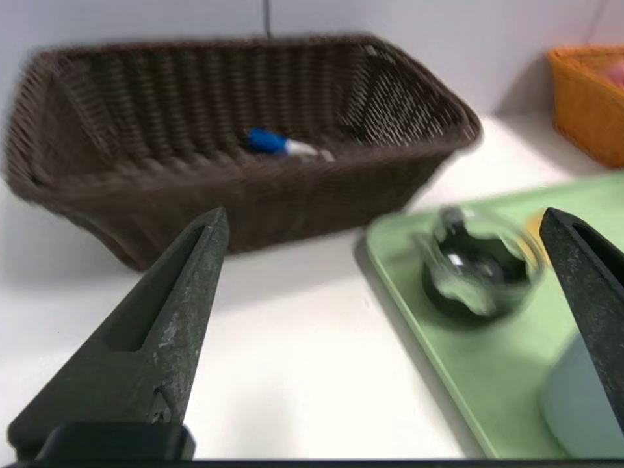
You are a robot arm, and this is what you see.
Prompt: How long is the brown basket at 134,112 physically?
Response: 281mm.

